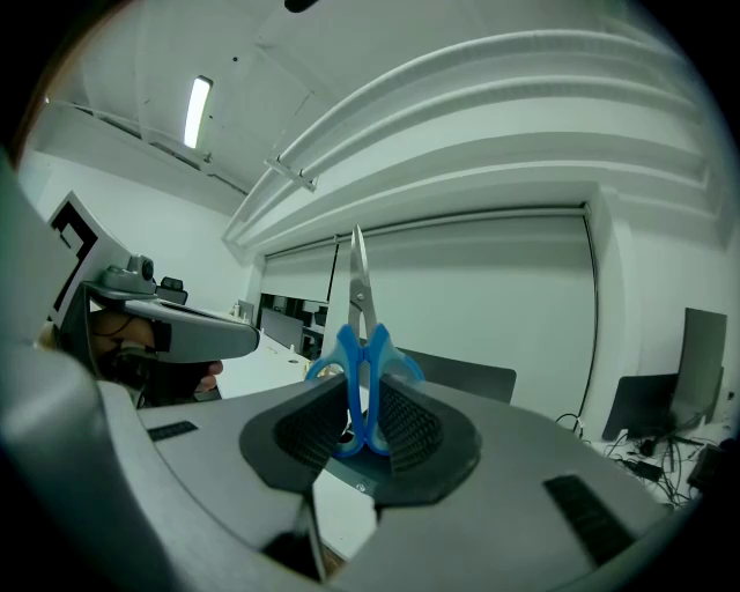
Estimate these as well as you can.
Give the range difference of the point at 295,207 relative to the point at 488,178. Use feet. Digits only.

3

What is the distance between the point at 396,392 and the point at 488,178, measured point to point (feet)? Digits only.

3

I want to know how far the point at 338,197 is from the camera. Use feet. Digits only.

4

